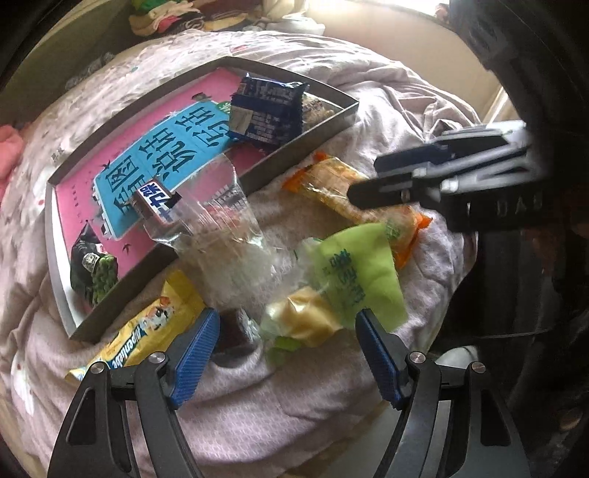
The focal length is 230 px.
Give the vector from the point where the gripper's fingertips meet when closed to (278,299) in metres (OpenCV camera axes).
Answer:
(-0.007, -0.006, 0.007)

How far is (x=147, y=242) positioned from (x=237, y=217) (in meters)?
0.089

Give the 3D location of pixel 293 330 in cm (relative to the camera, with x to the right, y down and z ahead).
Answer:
(0.2, 4.0, 11.1)

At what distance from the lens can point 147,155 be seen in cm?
18.3

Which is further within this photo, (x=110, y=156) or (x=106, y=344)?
(x=110, y=156)

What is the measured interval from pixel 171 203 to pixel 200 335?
67 millimetres

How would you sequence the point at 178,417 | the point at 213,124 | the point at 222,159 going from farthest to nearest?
the point at 213,124, the point at 222,159, the point at 178,417

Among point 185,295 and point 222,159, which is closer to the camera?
point 185,295

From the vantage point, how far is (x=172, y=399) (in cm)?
5.5

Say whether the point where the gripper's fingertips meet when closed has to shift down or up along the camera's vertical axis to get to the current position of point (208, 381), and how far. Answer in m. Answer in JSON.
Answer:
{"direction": "down", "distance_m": 0.039}

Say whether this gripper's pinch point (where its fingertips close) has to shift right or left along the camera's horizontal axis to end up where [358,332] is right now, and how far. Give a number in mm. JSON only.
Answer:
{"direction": "right", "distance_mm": 35}

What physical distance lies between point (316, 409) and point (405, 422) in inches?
3.08

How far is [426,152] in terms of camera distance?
0.126 m

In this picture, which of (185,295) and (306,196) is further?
(306,196)

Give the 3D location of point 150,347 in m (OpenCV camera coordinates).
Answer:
(-0.077, 0.053, 0.100)

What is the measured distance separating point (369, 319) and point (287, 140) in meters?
0.133

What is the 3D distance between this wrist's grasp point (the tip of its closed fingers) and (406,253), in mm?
86

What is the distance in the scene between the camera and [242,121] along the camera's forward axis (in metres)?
0.156

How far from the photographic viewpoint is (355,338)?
0.126 metres

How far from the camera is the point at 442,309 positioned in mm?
144

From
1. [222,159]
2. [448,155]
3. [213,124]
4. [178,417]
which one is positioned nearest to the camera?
[178,417]

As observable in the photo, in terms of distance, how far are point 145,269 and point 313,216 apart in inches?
4.61

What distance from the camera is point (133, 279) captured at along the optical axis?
0.368 feet

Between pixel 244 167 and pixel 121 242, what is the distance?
0.119m

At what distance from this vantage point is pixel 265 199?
0.511ft

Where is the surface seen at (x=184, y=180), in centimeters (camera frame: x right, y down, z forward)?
(-8.7, -5.9, 16.8)

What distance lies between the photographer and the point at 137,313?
0.121 metres
